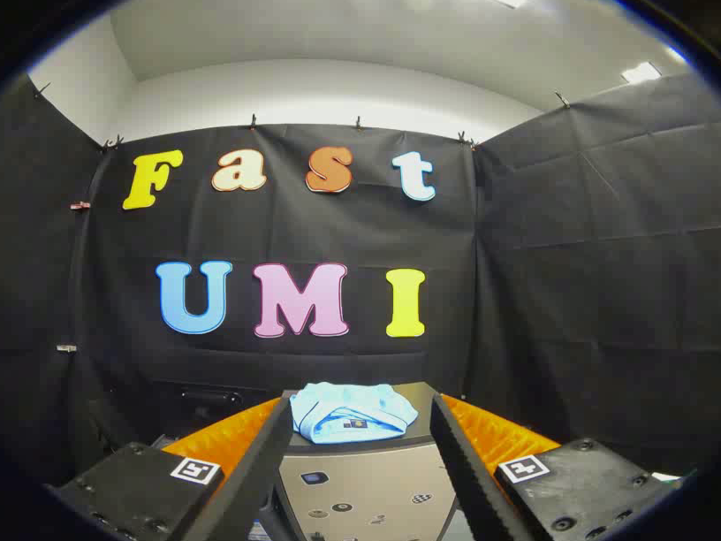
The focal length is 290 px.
How far from the camera would you say the folded light-blue garment at pixel (351, 412) is? Answer in cm. Round it. -> ~46 centimeters.
Pixel (256, 393) vs pixel (208, 142): is the first one farther from the camera? -> No.
Is pixel (442, 80) in front of pixel (523, 329), as seen from the camera? -> No.
camera to pixel (253, 197) distance pls
Answer in cm. Round it. -> ~109 centimeters.
